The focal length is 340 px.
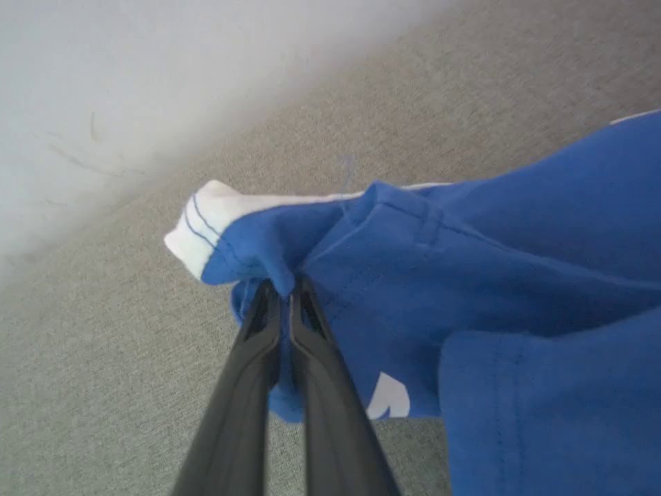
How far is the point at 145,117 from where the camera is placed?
0.950 ft

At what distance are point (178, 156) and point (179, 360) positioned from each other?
239mm

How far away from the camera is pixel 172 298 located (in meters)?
0.205

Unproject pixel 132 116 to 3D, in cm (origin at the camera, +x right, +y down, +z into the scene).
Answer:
(-17.8, -11.8, 28.3)

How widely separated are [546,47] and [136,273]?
0.322 metres

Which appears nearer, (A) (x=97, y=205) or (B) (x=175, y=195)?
(B) (x=175, y=195)

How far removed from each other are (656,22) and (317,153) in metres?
0.243

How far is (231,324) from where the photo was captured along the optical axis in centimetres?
18.9

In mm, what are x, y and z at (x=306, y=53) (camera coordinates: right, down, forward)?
(-21, -178, 302)

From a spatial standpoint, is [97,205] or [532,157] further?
[97,205]

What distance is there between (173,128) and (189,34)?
0.095 meters

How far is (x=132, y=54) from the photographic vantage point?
0.782 feet

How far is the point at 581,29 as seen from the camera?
9.31 inches

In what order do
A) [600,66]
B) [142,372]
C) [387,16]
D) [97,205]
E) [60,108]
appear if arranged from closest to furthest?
[142,372] < [600,66] < [60,108] < [387,16] < [97,205]

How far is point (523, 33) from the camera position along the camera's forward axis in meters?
0.247

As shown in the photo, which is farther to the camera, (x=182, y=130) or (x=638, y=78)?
(x=182, y=130)

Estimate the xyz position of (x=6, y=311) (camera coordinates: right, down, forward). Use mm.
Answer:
(-254, 51, 237)

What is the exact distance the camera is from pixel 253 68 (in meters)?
0.293

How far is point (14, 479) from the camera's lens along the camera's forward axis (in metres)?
0.179

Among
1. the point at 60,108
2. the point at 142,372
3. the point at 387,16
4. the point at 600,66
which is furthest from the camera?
the point at 387,16

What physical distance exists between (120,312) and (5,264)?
11.99 inches

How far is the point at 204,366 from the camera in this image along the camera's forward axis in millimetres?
182

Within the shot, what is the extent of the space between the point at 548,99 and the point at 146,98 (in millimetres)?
302
